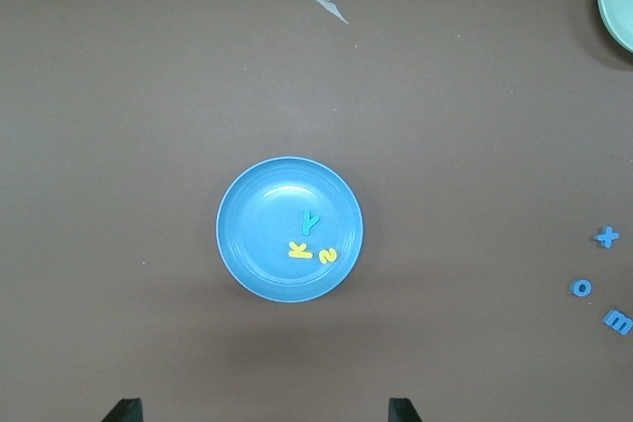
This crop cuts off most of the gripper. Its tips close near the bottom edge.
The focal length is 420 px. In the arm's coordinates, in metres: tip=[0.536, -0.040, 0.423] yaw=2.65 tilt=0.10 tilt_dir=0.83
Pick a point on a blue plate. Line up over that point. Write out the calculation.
Blue plate: at (288, 221)
Spot straight below the gripper: (293, 240)
Gap right in the picture: about -0.006 m
Gap up in the picture: about 0.026 m
Picture right, in the arm's axes = (cos(yaw), sin(yaw)) = (cos(2.65), sin(2.65)) = (-0.882, 0.472)
Picture up, in the arm's axes = (-sin(yaw), cos(yaw)) = (-0.472, -0.882)
Move = gap right * picture right + gap up * picture up = -0.006 * (-0.882, 0.472) + 0.026 * (-0.472, -0.882) = (-0.007, -0.026) m
Goal = tip + move = (0.536, -0.040) + (-0.007, -0.026) = (0.529, -0.066) m
Length of the move = sqrt((-0.007)^2 + (-0.026)^2) = 0.027 m
Lined up already (within 0.02 m)? 0.027 >= 0.02, so no
